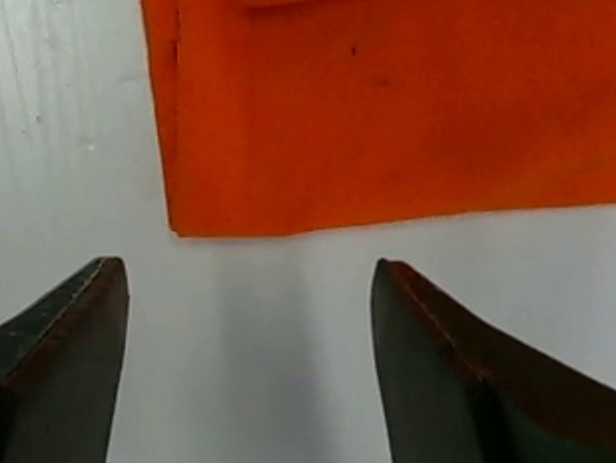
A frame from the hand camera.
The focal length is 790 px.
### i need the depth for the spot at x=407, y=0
21.4 cm

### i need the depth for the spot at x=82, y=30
21.0 cm

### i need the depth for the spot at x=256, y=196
22.0 cm

